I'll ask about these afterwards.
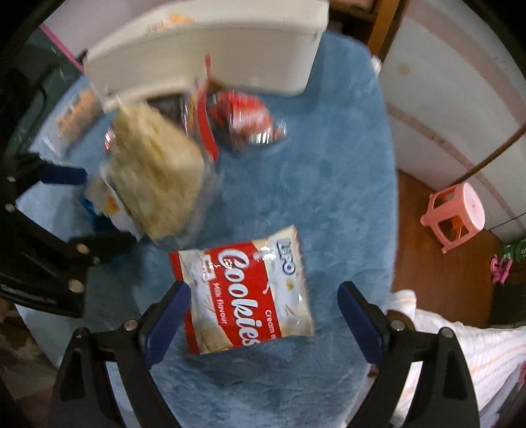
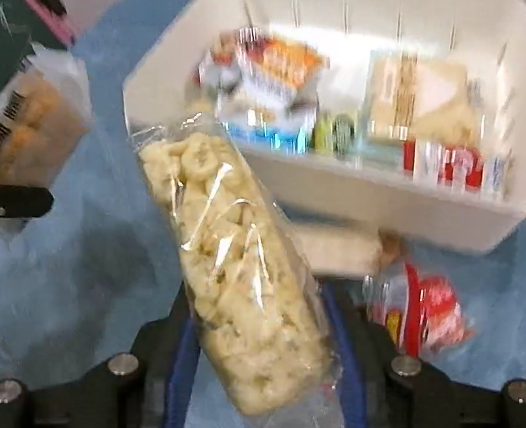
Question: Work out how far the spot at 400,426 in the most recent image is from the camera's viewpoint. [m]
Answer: around 0.070m

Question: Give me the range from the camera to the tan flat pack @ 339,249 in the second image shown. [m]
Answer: around 0.249m

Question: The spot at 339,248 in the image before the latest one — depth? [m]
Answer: around 0.130m

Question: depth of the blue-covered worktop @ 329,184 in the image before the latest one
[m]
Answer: around 0.143m

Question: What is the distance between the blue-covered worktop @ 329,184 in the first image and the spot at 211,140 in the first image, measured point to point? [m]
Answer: around 0.090m

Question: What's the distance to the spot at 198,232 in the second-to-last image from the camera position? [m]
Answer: around 0.133m

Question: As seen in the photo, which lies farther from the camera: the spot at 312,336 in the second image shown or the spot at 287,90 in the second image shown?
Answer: the spot at 287,90 in the second image shown

